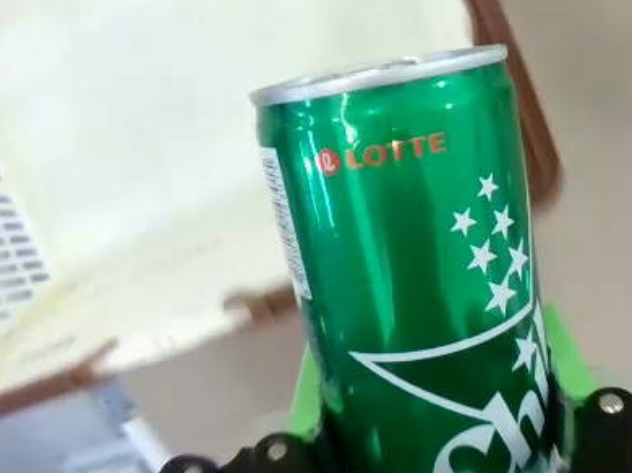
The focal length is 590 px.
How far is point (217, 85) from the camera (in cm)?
41.1
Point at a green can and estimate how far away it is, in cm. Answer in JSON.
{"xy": [392, 159], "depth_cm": 9.8}
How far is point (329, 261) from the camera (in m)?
0.11
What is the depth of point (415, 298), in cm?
10.3
